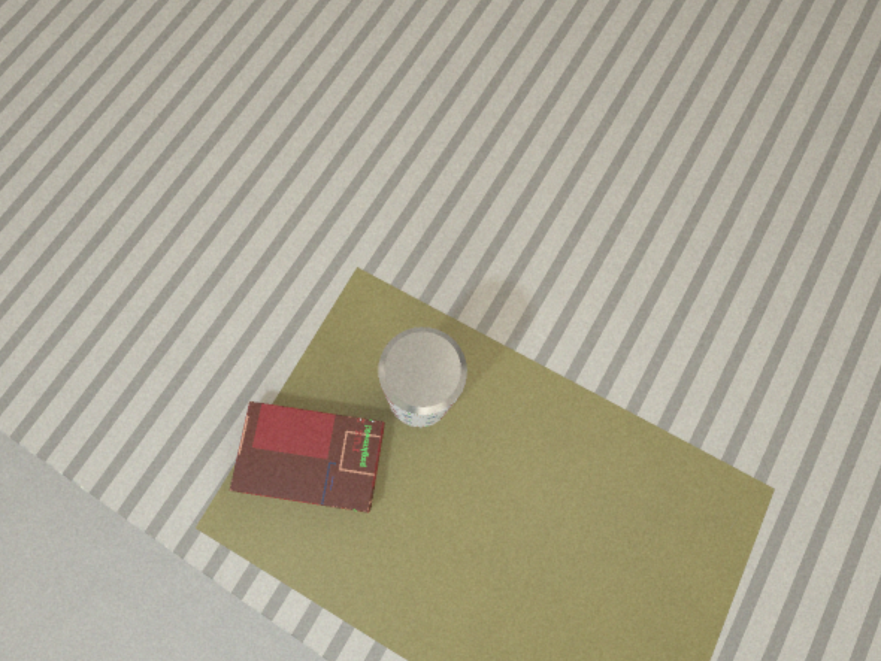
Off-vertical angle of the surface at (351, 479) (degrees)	90
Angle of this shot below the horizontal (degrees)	75
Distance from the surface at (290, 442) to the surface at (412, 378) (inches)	6
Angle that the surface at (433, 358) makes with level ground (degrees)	0
